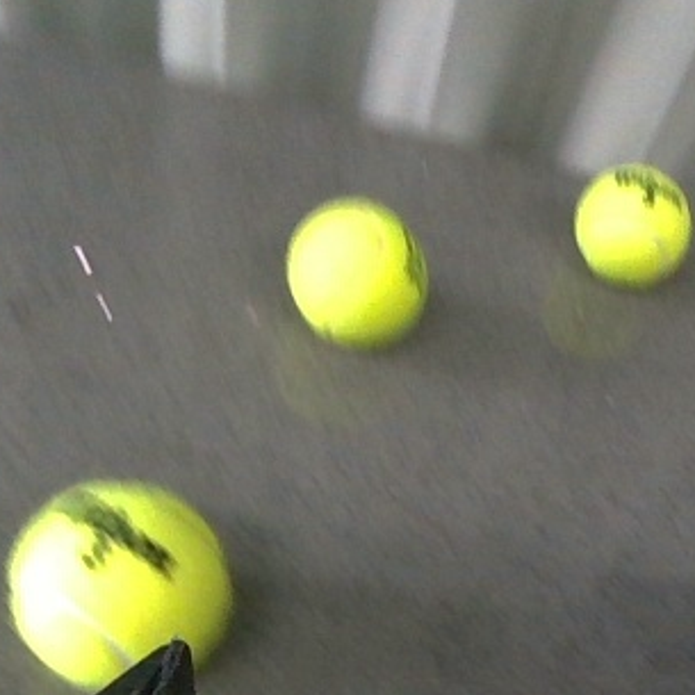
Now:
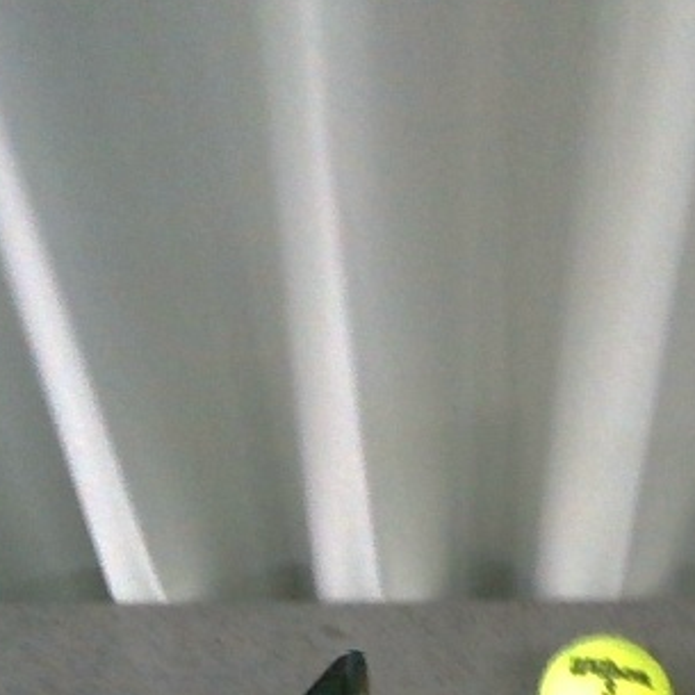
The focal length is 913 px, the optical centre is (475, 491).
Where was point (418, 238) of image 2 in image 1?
out of view
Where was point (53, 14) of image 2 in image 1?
out of view
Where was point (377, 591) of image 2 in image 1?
[425, 117]
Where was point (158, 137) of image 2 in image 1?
out of view
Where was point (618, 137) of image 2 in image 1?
out of view
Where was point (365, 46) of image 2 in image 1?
out of view
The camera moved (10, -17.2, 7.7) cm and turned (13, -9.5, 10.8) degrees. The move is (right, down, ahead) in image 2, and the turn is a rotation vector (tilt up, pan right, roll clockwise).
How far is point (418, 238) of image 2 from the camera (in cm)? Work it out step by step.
Match in image 1: out of view, so can't triangulate
Depth by eye ≈ 44.0 cm
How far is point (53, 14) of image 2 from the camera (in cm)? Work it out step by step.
Match in image 1: out of view, so can't triangulate
Depth by eye ≈ 36.9 cm
